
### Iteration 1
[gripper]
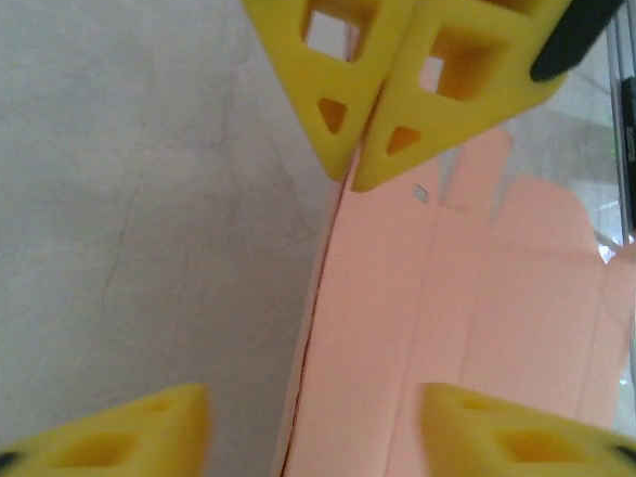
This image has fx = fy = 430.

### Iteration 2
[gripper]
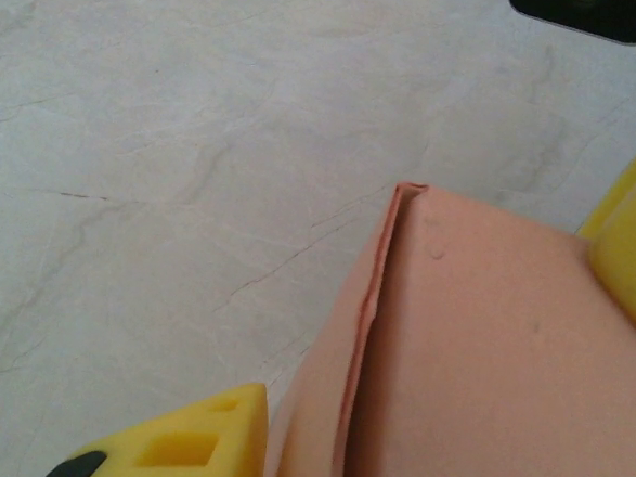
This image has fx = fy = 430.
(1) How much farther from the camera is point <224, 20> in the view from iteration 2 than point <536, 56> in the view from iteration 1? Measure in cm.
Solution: 19.2 cm.
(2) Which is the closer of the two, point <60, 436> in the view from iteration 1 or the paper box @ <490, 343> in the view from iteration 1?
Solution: Point <60, 436> in the view from iteration 1.
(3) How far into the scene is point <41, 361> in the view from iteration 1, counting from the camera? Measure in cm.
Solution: Approx. 16.6 cm.
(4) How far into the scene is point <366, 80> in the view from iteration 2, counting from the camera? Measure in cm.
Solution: Approx. 25.2 cm.
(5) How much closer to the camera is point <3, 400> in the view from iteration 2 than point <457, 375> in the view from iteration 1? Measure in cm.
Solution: 12.9 cm.
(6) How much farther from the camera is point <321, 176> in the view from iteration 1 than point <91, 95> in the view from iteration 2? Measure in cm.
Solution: 6.2 cm.
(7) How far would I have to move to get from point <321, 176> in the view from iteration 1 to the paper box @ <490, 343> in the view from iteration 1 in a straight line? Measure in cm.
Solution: Approx. 14.6 cm.
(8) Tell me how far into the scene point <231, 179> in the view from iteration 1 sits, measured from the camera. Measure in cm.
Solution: Approx. 22.9 cm.
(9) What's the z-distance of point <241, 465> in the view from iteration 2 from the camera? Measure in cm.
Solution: Approx. 6.4 cm.
